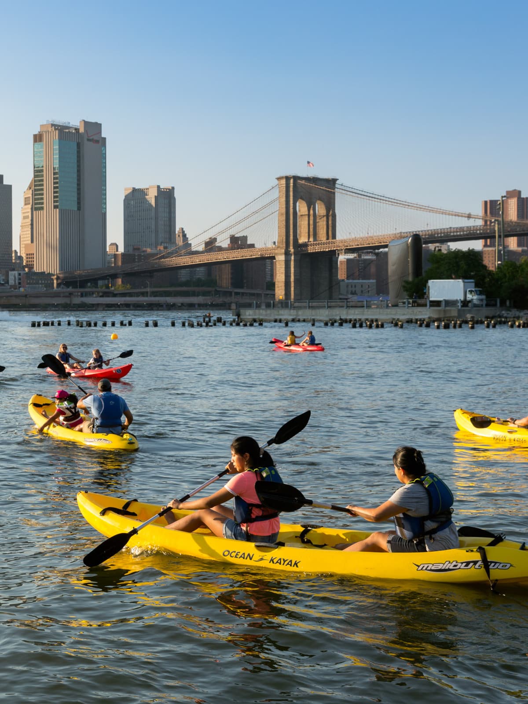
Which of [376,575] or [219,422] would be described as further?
[219,422]

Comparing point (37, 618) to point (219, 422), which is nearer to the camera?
point (37, 618)

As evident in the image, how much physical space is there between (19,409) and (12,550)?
11316mm

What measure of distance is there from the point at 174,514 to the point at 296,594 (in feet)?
6.17

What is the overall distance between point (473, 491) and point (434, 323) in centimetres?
5944

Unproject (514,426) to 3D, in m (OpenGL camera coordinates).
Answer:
(4.37, -1.30, -14.20)

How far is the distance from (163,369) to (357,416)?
14919 millimetres

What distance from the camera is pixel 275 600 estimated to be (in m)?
7.07

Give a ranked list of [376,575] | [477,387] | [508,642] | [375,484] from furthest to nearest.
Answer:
[477,387] → [375,484] → [376,575] → [508,642]

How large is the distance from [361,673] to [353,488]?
5.35 metres

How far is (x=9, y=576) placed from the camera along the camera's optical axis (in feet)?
24.7

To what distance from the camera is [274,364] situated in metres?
33.2

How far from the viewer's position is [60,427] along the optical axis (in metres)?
14.6

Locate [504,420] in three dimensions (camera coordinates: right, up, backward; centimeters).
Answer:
(430, -123, -1459)

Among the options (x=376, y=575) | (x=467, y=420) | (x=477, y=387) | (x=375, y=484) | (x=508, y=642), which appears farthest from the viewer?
(x=477, y=387)

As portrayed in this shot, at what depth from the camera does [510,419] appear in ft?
48.0

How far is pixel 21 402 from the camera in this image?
2056 cm

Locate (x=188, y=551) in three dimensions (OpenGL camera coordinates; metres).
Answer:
(-0.75, -1.98, -8.05)

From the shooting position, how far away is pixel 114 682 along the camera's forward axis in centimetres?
555

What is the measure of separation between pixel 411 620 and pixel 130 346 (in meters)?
45.3

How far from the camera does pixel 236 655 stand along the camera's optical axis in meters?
5.98

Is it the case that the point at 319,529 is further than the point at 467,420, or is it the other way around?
the point at 467,420

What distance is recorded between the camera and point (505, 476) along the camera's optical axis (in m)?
11.8
